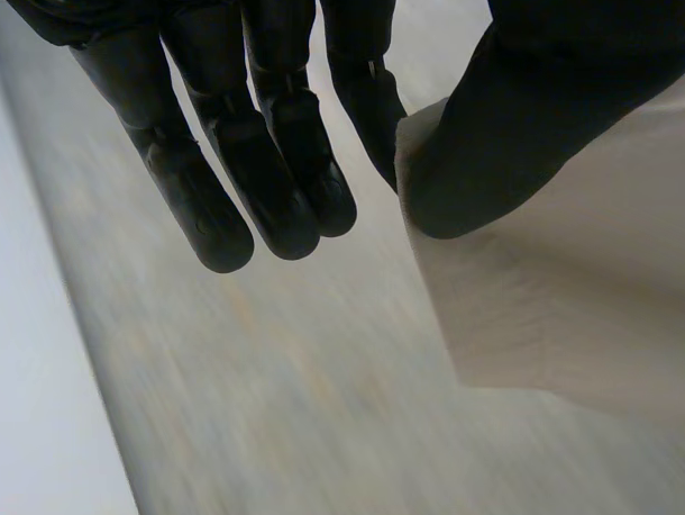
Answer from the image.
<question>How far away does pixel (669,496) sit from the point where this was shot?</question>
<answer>43.2 cm</answer>
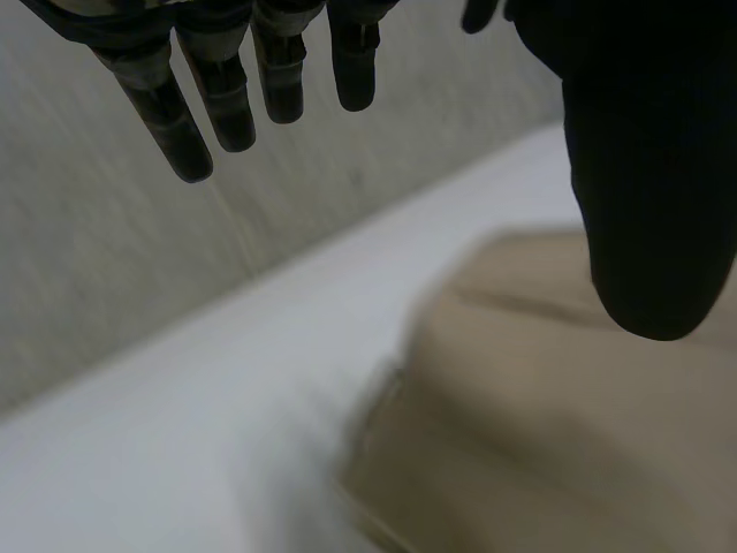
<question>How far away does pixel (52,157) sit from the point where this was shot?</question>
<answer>53.6 cm</answer>
